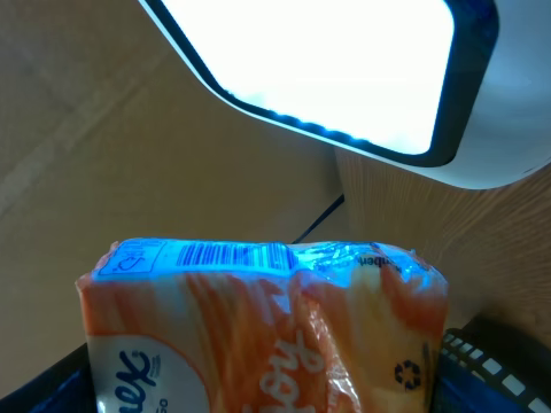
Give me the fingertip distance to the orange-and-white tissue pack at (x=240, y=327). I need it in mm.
The fingertips are 31 millimetres from the orange-and-white tissue pack at (x=240, y=327).

